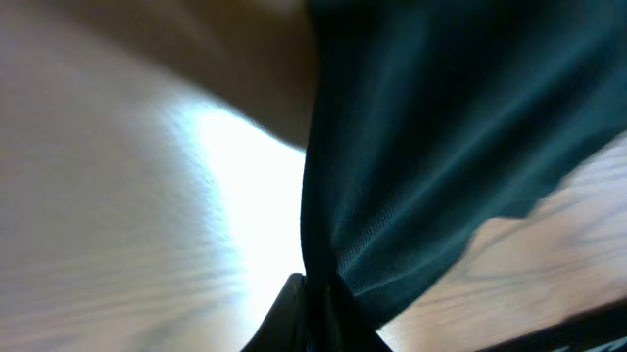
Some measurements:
### Tell me the depth offset from point (371, 36) to point (538, 51). Reply in plain English.
Approximately 2.3 centimeters.

### Is point (576, 249) more distant from the camera than 10 centimeters?
Yes.

### From where the camera sits, does point (512, 230) lie nearer than point (198, 27)?
No.

### What's the depth to point (220, 58)? Reply in plain English.
Depth: 10.3 centimeters.

### Is point (45, 195) less than 20 centimeters from the camera?
Yes.

